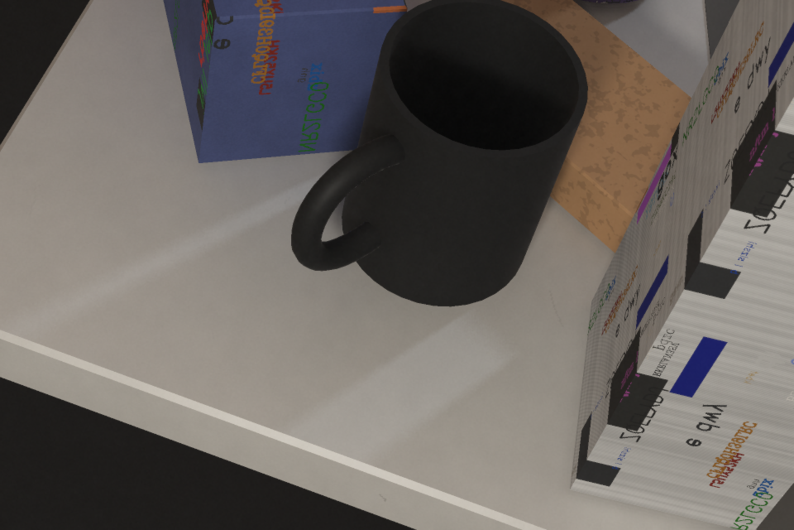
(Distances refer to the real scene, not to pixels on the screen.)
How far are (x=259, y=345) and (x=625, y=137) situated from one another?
0.158 meters

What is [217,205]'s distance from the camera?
22.52 inches

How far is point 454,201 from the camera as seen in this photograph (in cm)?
51.5

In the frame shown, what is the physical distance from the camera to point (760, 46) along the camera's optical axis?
16.22 inches

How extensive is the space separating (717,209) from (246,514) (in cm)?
89.4

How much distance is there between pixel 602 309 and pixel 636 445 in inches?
2.50

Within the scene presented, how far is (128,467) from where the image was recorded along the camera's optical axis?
1.267m

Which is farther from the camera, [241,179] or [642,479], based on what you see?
[241,179]

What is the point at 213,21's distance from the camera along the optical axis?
0.522m

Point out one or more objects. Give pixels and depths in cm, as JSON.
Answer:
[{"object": "mug", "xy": [438, 186], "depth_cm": 51.1}]

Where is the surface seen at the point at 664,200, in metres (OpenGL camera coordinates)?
(0.081, 0.019, -0.487)

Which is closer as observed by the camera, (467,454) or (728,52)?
(728,52)

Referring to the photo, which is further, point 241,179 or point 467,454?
point 241,179

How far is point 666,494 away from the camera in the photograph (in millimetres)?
522

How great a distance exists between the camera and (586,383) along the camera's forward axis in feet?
1.789

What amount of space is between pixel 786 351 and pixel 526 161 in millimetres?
104

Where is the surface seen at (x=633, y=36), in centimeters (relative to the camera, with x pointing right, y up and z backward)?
(9.7, 9.3, -65.6)

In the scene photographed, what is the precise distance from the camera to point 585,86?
0.519 m
